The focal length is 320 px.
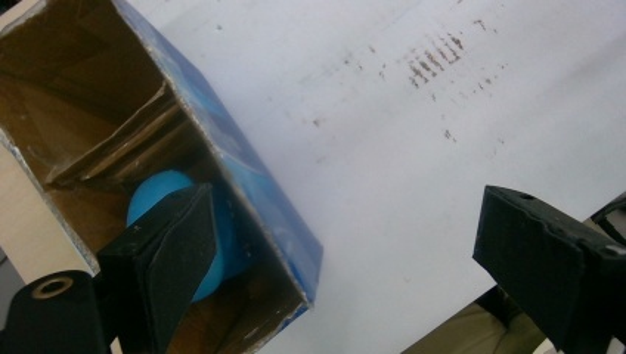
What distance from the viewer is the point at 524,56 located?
353 mm

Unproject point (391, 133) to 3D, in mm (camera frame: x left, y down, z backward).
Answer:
(-86, -48, -352)

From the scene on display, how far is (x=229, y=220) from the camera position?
23.4 cm

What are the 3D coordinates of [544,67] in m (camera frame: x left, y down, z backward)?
(-0.255, -0.122, -0.352)

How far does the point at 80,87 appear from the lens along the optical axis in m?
0.275

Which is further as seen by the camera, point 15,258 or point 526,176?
point 15,258

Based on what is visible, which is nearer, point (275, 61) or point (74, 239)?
point (74, 239)

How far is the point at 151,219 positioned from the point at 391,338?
0.338 metres

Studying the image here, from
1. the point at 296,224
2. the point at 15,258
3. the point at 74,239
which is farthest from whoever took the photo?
the point at 15,258

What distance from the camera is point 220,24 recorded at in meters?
0.362

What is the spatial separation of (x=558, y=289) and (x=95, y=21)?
299mm

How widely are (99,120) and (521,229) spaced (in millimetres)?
342

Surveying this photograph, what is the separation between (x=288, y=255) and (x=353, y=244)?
0.169m

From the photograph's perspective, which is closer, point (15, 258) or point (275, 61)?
point (275, 61)

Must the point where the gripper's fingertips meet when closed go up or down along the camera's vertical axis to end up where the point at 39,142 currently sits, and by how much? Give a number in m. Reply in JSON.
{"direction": "up", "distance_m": 0.031}

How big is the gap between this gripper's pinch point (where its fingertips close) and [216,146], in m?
0.103

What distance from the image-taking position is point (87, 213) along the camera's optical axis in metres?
0.210

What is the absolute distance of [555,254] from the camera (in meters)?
0.067

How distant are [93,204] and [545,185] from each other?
16.72 inches

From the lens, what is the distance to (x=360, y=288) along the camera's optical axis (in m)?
0.346

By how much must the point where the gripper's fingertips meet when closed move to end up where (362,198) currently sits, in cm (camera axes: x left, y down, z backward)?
(-4.4, 1.5, -23.7)

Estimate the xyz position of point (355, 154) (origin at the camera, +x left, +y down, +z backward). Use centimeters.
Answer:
(-4.6, -2.6, -35.2)

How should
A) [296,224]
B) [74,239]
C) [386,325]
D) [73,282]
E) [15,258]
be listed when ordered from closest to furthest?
1. [73,282]
2. [74,239]
3. [296,224]
4. [386,325]
5. [15,258]

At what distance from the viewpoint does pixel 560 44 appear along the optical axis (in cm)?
35.2

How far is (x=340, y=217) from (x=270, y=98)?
0.153 metres

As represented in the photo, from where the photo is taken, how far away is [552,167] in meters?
0.348

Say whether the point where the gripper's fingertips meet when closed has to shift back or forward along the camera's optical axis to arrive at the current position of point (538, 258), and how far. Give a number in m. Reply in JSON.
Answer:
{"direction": "back", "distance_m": 0.041}
